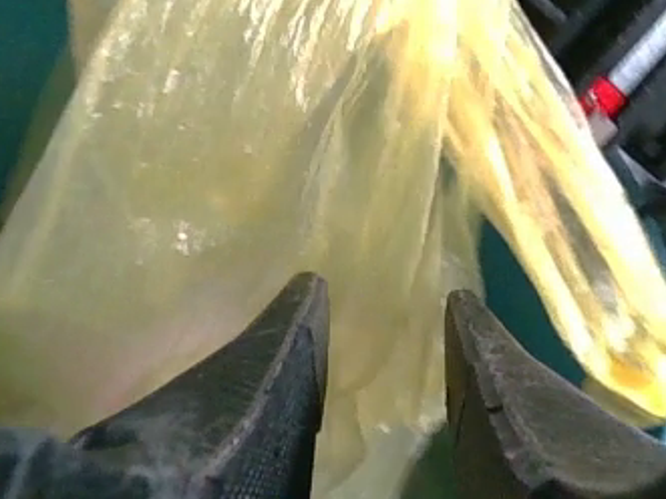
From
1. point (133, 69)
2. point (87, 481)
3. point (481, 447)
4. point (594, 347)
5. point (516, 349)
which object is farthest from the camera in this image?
point (594, 347)

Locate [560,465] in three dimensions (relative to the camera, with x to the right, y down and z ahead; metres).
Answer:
(0.020, 0.019, 0.068)

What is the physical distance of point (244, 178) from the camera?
157mm

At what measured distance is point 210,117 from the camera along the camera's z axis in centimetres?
14.5

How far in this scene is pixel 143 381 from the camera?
7.53 inches

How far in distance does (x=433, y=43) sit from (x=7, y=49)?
172 millimetres

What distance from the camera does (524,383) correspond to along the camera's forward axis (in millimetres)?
96

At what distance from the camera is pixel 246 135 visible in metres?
0.149

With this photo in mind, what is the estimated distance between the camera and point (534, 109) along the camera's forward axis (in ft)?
0.459

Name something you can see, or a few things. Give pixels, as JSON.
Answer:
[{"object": "film", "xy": [270, 81]}]

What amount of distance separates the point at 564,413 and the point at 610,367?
0.276 ft

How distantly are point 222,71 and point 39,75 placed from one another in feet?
0.509

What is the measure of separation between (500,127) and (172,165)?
2.50 inches

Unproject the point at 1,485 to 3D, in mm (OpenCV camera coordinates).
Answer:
(-14, 10, 36)

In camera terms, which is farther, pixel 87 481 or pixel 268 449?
pixel 268 449

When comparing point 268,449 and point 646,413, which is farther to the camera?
point 646,413

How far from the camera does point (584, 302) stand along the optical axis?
156 millimetres

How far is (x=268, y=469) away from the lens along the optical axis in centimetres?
8.4
